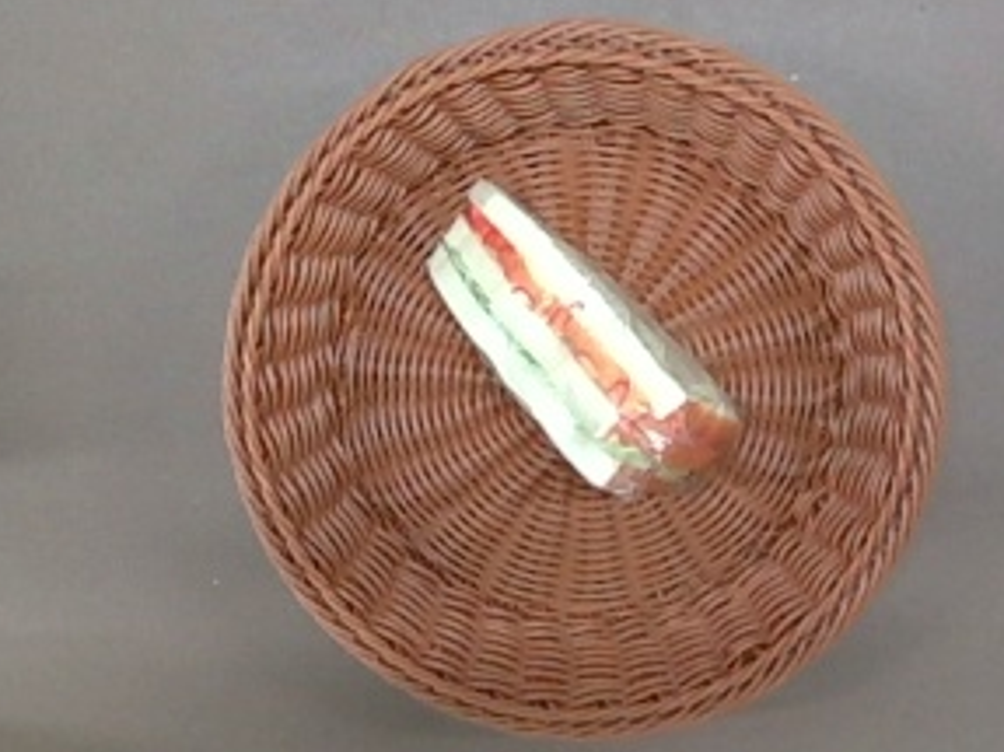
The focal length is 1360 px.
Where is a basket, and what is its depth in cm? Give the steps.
Position in the image: (519, 596)
Edge pixels: (333, 128), (837, 633)
Size in the image = sqrt((837 - 333)^2 + (633 - 128)^2) = 713 px
Real size: about 28.9 cm
Distance = focal length * real size / size in the image = 1360 * 28.9 / 713 = 55.1 cm
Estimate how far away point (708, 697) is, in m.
0.57
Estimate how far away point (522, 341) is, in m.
0.51
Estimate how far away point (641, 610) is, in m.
0.61
